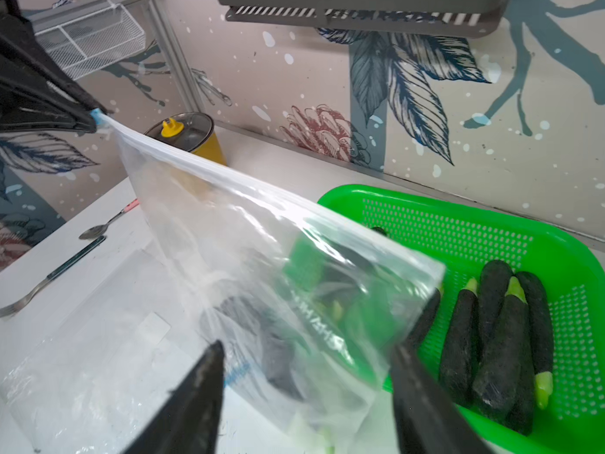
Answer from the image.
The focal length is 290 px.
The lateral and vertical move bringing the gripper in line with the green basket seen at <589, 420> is 27.7 cm right and 23.1 cm down.
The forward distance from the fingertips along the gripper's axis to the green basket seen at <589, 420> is 10.3 cm.
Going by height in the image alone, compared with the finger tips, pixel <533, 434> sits lower.
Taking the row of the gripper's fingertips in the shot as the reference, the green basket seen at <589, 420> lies below it.
